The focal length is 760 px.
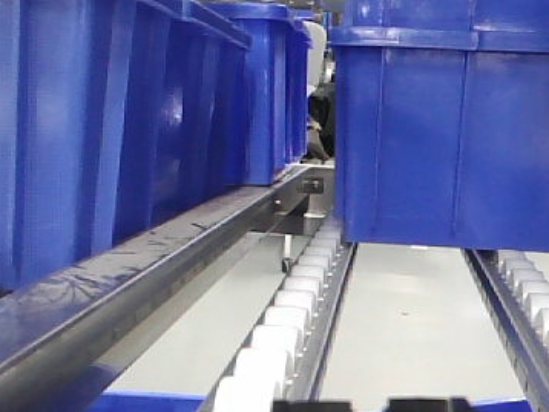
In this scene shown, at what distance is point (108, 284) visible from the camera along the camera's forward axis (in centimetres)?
36.3

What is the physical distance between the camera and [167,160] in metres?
0.585

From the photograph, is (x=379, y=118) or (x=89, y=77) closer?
(x=89, y=77)

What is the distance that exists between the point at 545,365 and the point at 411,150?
250 mm

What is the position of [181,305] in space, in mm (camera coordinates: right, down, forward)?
(-55, 60, 461)

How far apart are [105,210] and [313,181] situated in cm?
59.0

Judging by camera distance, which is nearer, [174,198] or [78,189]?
[78,189]

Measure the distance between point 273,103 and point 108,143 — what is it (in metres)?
0.480

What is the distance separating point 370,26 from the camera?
59.4 cm

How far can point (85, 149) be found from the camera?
1.356 ft

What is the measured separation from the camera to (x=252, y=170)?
865 millimetres

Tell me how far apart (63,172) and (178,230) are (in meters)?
0.127

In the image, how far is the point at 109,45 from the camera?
16.31 inches

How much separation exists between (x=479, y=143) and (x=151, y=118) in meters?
0.258

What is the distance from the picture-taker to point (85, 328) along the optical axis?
32.7 centimetres

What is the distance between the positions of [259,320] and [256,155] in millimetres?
483

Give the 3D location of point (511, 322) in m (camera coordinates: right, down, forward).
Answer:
(0.159, 0.078, 0.493)

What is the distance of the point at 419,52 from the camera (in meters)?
0.583

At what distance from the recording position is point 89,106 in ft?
1.346

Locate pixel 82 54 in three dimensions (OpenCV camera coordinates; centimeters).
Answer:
(-9.5, -7.5, 39.6)

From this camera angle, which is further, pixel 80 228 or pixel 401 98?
pixel 401 98
